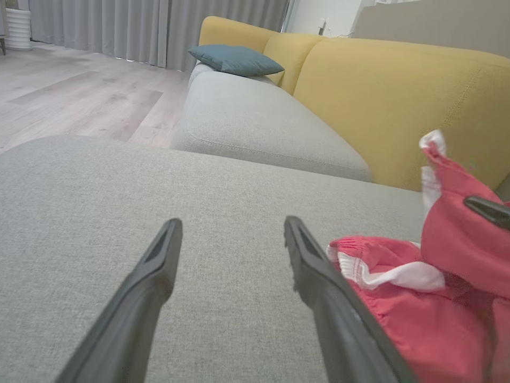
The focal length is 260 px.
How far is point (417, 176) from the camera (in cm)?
65.1
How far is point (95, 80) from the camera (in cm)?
212.6
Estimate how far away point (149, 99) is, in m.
1.980
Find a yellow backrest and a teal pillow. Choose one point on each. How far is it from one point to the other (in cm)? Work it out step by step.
Yellow backrest: at (391, 91), depth ~ 75.8 cm
Teal pillow: at (237, 60), depth ~ 156.6 cm
Difference across the image ~ 69.1 cm
Depth difference = 156.6 - 75.8 = 80.8 cm
Straight-line distance = sqrt(difference across the image**2 + depth difference**2) = sqrt(69.1**2 + 80.8**2) = 106.3 cm
